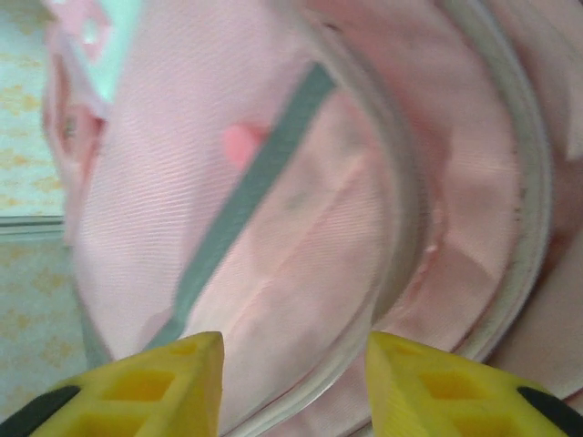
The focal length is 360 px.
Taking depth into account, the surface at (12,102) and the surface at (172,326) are 49.3 cm apart.
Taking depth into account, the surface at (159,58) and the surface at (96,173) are 8.2 cm apart.
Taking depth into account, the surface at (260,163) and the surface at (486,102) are 6.4 cm apart.
